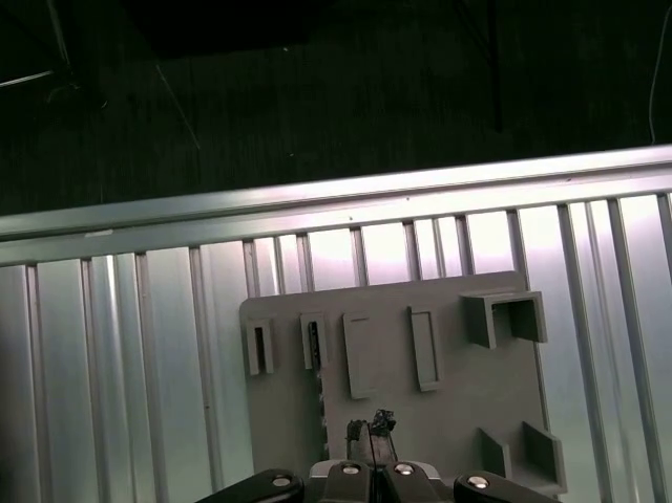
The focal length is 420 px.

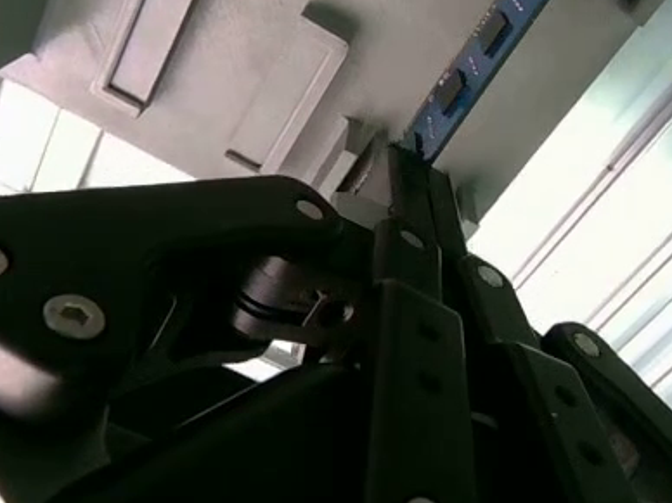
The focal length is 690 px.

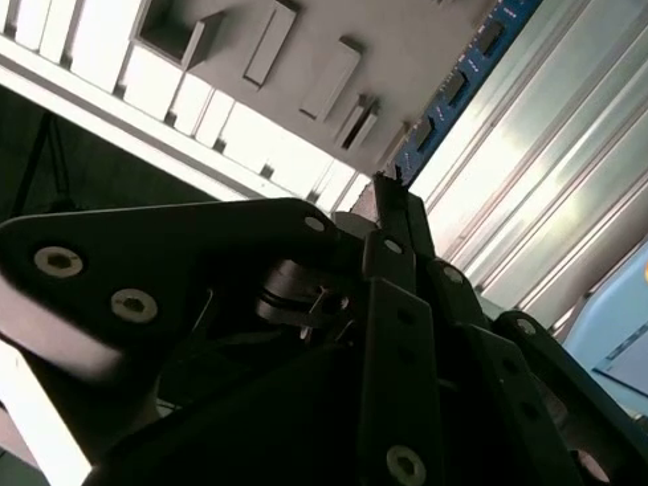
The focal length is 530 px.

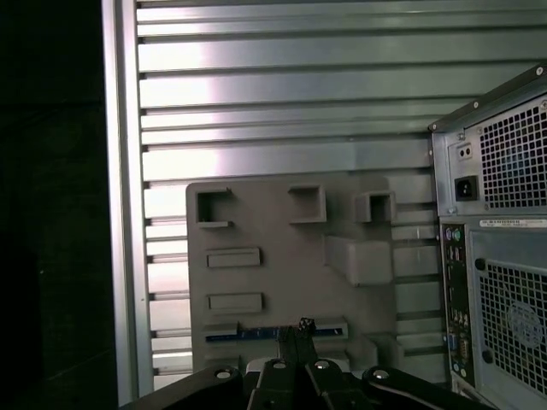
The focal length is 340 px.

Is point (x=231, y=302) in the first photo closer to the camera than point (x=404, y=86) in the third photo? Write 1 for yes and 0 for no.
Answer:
1
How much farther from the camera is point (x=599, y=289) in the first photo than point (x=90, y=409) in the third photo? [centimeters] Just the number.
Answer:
23.8
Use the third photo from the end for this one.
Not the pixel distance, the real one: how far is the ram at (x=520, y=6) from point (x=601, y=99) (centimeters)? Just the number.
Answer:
8.8
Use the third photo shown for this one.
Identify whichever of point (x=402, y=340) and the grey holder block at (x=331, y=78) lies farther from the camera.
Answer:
grey holder block at (x=331, y=78)
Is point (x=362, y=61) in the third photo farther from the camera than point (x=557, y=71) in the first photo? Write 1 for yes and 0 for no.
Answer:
0
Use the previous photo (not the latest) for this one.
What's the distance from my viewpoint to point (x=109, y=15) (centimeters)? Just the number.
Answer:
35.6
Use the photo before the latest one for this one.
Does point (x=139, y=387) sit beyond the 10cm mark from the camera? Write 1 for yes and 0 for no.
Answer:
0
